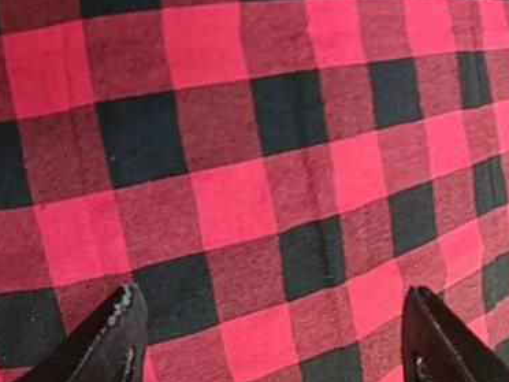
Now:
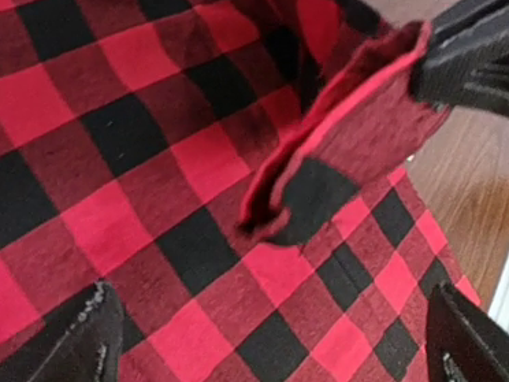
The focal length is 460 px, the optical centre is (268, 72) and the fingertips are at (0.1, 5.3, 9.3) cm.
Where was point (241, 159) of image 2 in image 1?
[454, 36]
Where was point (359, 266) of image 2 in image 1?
[502, 183]
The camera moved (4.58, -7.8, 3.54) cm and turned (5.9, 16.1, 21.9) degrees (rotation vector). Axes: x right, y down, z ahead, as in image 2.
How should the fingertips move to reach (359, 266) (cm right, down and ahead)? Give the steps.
Same point in image 1: (502, 183)
Lens distortion: too large to triangulate
Depth by eye: about 31.1 cm
Right of the camera: about 6.6 cm
Down from the camera: about 14.1 cm
From the fingertips = (right, down, depth) - fingertips = (6.6, 14.1, 31.1) - (0.1, 5.3, 9.3) = (6.5, 8.8, 21.8) cm
Would the fingertips close on that exact spot? no
